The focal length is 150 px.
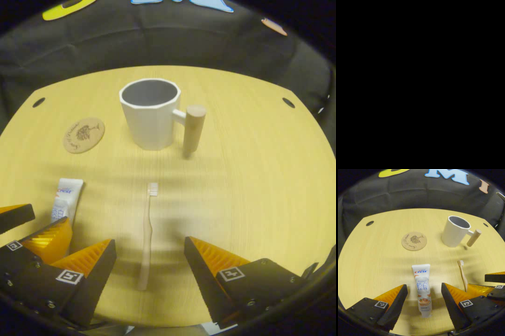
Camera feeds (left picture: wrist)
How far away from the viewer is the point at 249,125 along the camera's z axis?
0.924ft

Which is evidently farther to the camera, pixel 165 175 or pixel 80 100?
pixel 80 100

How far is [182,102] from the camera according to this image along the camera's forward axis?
308 mm

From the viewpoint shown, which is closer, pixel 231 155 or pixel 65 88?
pixel 231 155

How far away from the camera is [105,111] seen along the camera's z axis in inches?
11.60

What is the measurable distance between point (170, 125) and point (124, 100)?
0.077 metres

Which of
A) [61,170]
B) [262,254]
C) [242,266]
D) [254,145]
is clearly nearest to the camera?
[242,266]

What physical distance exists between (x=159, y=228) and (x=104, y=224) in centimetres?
8.3

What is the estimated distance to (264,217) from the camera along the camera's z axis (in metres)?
0.197

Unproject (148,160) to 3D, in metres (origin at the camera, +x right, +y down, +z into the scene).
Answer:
(-0.032, -0.013, 0.240)

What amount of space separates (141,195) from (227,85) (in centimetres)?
41.8

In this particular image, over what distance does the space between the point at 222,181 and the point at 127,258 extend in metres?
0.193

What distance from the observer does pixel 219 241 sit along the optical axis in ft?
0.603

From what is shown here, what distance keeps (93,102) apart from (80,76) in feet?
0.845

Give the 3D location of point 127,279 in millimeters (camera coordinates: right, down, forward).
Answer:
(-53, 182, 154)

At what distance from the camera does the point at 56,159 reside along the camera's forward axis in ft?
0.782

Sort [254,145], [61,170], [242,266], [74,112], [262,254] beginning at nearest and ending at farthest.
[242,266] → [262,254] → [61,170] → [254,145] → [74,112]

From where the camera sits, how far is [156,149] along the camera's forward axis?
0.246 m

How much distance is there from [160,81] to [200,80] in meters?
0.251

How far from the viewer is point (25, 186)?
0.681 ft

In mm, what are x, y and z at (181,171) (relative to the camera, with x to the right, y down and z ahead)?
(21, 6, 232)

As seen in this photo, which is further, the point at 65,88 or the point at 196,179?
the point at 65,88

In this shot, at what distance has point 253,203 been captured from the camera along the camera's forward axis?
8.20 inches
